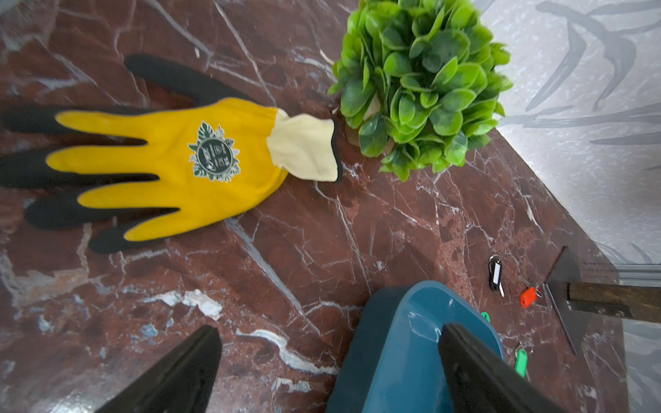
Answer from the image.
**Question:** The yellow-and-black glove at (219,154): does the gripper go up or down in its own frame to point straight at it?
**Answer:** up

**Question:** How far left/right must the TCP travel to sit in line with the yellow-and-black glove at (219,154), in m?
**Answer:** 0.093 m left

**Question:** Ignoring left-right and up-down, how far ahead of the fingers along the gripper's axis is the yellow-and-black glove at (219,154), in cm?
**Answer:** about 13.0 cm

